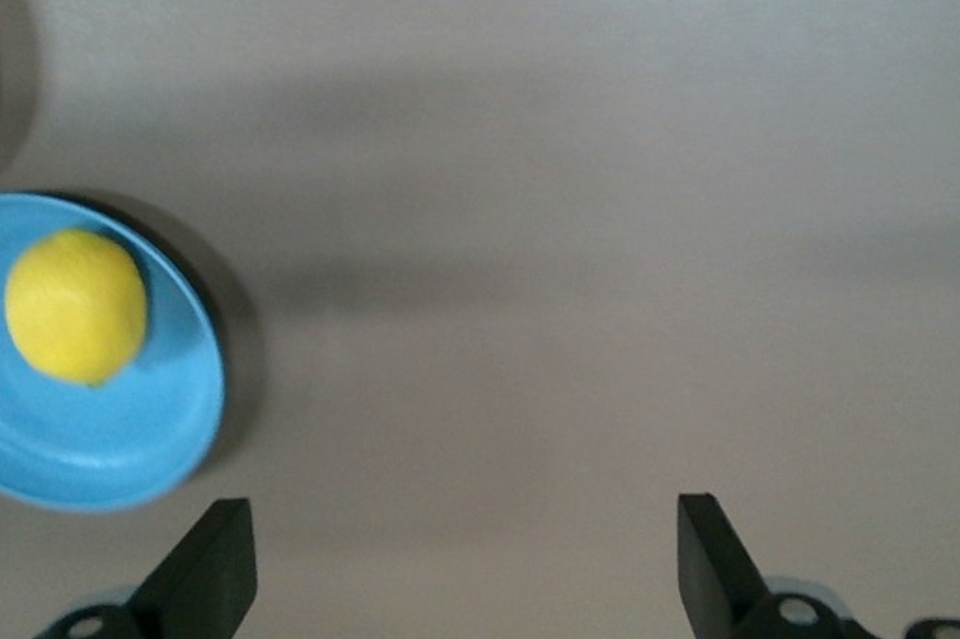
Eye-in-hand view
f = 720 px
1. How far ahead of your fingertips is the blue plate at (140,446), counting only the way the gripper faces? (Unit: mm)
around 258mm
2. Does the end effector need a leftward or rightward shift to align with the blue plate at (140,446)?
left
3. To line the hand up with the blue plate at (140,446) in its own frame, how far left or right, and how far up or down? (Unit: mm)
left: 211mm and down: 92mm
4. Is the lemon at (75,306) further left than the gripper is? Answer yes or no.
yes
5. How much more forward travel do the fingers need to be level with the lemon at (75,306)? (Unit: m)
around 0.201m
